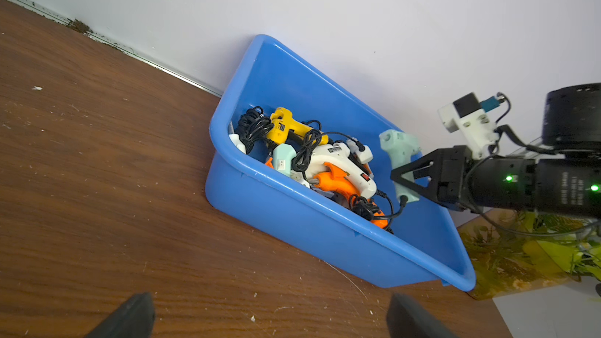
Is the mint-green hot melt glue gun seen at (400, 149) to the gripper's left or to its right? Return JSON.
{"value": "right"}
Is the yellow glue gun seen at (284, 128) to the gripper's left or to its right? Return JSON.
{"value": "right"}
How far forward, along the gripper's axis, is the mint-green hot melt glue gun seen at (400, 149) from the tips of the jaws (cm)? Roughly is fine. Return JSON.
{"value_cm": 31}
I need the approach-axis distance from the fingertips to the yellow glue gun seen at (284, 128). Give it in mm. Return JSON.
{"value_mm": 323}
